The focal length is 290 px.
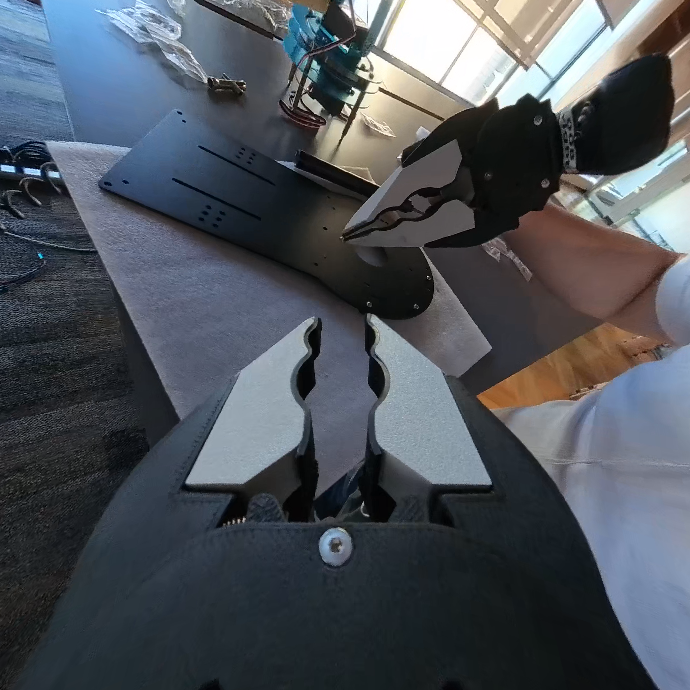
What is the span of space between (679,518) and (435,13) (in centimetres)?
508.3

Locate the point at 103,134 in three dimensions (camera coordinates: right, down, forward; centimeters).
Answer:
(-17.8, -15.5, 21.3)

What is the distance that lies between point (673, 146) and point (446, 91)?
13.487 ft

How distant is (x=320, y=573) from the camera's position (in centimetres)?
4.7

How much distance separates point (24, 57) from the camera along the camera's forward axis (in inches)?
56.65

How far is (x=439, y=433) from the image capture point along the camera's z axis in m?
0.075

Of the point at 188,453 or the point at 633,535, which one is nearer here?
the point at 188,453

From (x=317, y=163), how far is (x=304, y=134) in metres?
0.086

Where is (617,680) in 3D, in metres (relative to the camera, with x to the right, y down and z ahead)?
(0.037, 0.046, 0.040)

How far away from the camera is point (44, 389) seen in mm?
929

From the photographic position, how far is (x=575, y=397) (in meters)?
2.578

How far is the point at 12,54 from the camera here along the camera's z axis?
1.418m

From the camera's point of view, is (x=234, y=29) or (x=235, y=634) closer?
(x=235, y=634)

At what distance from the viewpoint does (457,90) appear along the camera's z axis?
4.312 metres

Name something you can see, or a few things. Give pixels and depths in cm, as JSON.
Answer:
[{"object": "grey felt mat", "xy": [209, 284], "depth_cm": 19.7}, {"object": "flat black metal plate", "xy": [239, 209], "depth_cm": 23.5}, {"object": "black screwdriver", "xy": [336, 168], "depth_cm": 31.4}]

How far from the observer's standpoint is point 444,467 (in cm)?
6.7

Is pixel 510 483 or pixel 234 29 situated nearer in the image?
pixel 510 483

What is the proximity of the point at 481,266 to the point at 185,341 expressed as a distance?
0.410m
